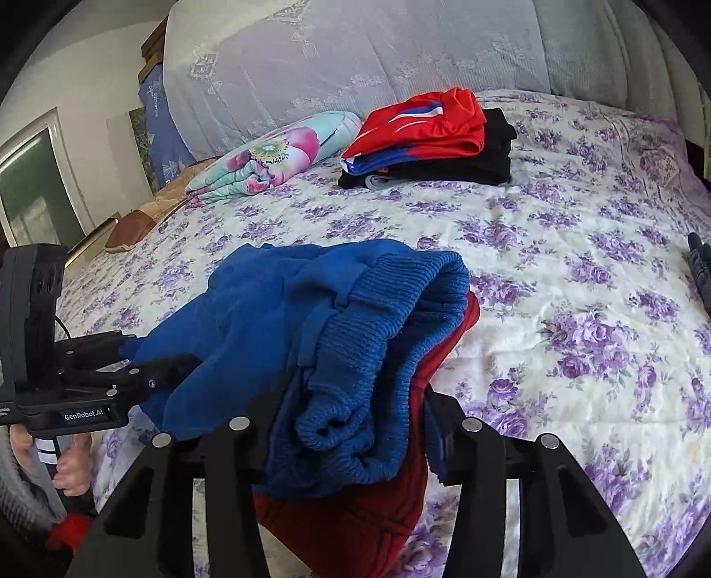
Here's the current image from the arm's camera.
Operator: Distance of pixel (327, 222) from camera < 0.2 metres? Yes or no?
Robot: No
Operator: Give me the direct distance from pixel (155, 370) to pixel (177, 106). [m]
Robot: About 1.384 metres
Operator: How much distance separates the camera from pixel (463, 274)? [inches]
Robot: About 4.6 inches
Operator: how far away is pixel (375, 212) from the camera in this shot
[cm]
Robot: About 33.7 centimetres
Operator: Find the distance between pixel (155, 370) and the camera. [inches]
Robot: About 5.1 inches
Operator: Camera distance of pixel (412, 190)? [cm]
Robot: About 36.7 centimetres
